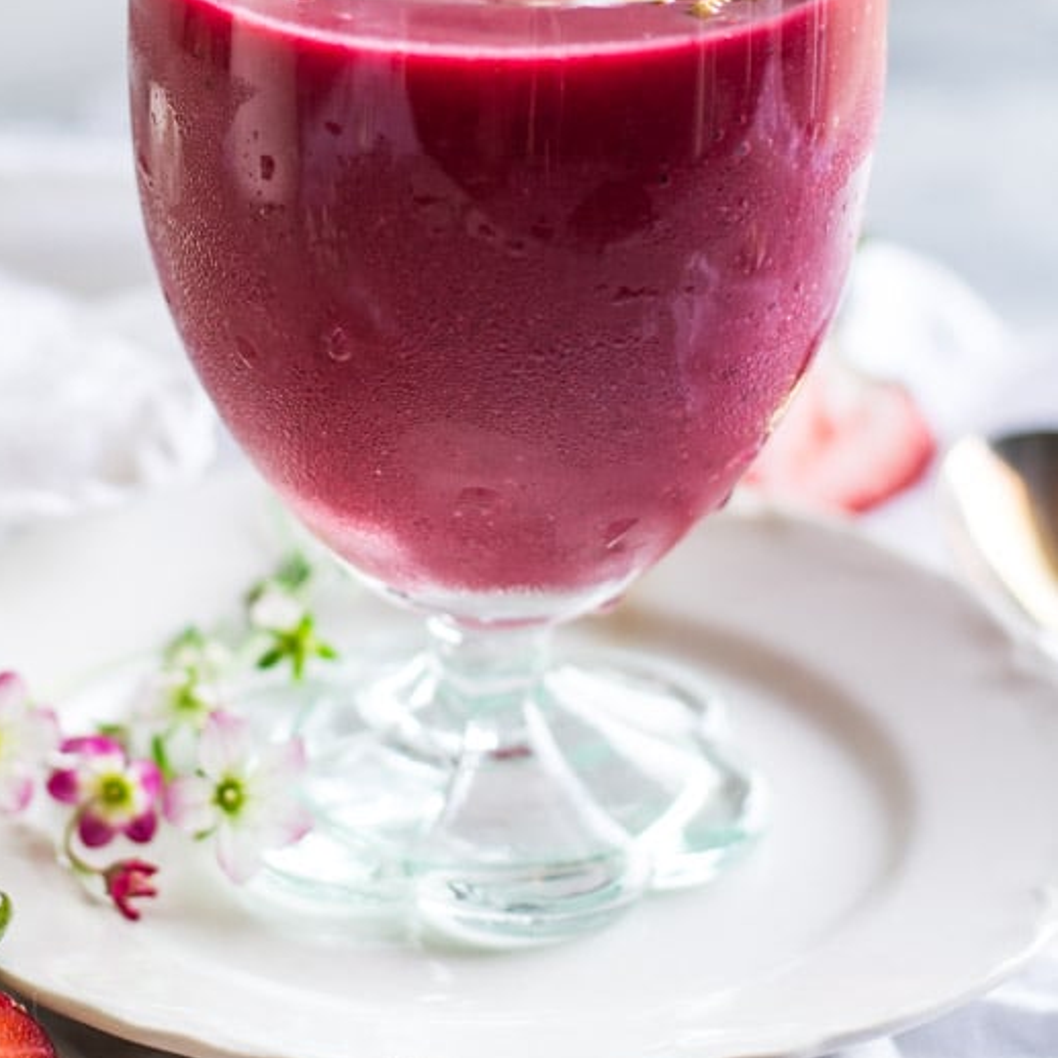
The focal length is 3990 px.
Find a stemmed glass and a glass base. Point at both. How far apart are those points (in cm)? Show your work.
Stemmed glass: pixel (508, 318), depth ≈ 43.4 cm
Glass base: pixel (512, 795), depth ≈ 48.2 cm
Offset across the image ≈ 5.7 cm
Depth offset = 48.2 − 43.4 = 4.8 cm
Total distance = √(offset across the image² + depth offset²) = √(5.7² + 4.8²) = 7.5 cm
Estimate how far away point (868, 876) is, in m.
0.46
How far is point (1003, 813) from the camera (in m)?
0.47
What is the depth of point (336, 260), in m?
0.44
